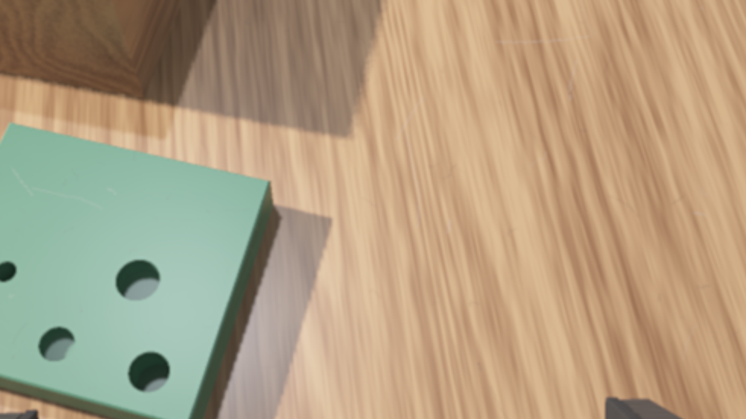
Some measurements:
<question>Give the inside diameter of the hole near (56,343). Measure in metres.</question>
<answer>0.009</answer>
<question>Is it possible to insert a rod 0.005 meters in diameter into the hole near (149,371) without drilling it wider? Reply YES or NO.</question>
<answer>YES</answer>
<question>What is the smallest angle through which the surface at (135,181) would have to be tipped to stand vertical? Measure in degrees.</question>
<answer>90</answer>
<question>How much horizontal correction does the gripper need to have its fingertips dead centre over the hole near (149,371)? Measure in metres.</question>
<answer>0.048</answer>
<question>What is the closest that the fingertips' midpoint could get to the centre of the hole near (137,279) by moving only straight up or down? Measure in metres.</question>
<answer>0.066</answer>
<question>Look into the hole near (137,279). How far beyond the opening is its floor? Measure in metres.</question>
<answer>0.007</answer>
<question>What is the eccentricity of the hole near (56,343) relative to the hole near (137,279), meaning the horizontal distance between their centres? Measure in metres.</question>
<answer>0.024</answer>
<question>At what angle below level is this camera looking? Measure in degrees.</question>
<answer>62</answer>
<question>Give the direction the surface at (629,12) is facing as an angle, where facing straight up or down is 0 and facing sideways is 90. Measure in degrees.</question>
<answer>0</answer>
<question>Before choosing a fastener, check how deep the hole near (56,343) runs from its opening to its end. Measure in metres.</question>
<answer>0.004</answer>
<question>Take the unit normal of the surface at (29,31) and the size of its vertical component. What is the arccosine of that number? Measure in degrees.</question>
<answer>90</answer>
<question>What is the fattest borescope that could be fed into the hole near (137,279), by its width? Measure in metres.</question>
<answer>0.011</answer>
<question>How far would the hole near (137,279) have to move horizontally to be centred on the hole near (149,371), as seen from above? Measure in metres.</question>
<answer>0.023</answer>
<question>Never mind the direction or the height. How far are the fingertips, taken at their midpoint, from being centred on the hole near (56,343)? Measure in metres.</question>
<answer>0.071</answer>
